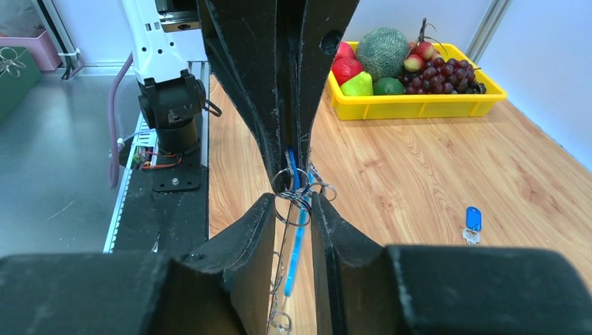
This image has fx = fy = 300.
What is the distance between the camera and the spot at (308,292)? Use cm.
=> Close to 37.3 cm.
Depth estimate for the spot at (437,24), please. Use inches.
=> About 30.3 in.
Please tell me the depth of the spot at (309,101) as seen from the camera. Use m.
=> Roughly 0.119 m.
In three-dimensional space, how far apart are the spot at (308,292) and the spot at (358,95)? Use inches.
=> roughly 14.9 in
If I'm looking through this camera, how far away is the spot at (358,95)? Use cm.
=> 58.3 cm.
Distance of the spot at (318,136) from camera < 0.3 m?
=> no
